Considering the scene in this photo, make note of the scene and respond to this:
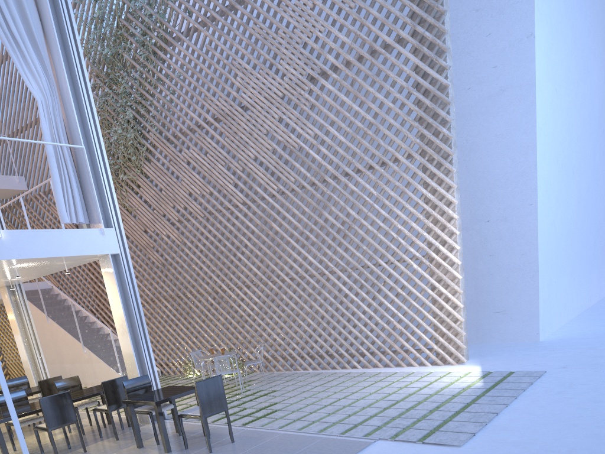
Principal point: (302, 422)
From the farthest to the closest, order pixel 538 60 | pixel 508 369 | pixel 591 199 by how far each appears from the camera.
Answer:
1. pixel 591 199
2. pixel 538 60
3. pixel 508 369

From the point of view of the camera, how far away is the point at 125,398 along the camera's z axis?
11.0ft

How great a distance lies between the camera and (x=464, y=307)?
4.07m

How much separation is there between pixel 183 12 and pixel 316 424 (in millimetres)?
4171

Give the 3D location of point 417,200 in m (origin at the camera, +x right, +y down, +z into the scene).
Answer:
(0.91, -1.76, 3.85)

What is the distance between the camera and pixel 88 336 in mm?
6206

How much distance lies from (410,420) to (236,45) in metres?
3.79

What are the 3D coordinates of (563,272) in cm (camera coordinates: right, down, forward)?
(277, -159, 515)

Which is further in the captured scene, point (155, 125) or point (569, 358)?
point (155, 125)

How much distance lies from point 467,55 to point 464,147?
0.71m

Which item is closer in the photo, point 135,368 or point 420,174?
point 135,368

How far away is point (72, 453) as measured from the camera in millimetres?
3188

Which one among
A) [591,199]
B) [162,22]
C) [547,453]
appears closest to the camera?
[547,453]

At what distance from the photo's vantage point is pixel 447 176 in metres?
3.74

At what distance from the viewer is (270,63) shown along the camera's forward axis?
4200 mm

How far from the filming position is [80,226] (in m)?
3.41

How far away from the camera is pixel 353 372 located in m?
4.42

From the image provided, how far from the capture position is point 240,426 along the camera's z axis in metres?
3.23

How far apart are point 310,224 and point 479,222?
161 cm

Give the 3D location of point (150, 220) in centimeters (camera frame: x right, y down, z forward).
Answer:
(-169, -224, 541)

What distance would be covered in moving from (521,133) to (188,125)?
10.2 ft

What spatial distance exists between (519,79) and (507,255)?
1.39 metres

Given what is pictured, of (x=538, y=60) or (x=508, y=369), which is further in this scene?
(x=538, y=60)
